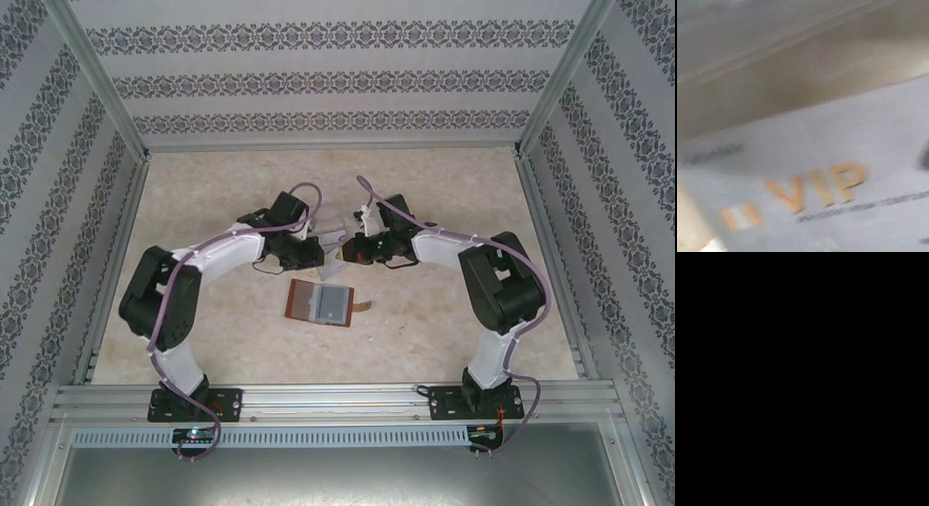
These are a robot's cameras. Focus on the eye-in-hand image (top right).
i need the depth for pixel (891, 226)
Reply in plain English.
That's 12.9 cm.
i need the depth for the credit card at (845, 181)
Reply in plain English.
That's 12.3 cm.
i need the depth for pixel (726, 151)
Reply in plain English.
That's 12.7 cm.
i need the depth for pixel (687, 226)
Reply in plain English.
That's 14.1 cm.
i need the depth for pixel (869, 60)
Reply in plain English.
That's 16.2 cm.
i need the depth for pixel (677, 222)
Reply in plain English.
That's 13.9 cm.
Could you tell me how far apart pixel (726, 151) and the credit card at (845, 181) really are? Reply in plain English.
Just about 3.3 cm.
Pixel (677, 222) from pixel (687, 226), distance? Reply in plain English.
The distance is about 0.3 cm.
